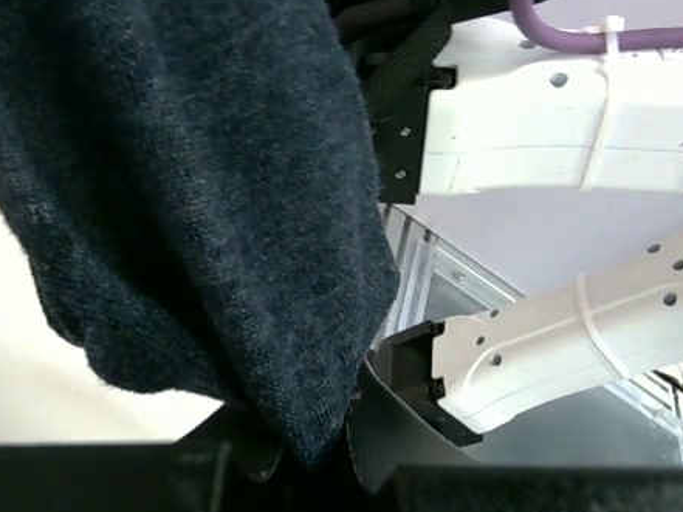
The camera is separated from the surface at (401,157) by 0.237 m.
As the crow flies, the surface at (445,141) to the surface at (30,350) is 0.326 m.
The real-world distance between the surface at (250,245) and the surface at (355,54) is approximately 0.149 m.
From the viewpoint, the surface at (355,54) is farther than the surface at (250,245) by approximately 0.131 m.
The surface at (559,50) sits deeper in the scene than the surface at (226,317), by 0.151 m.
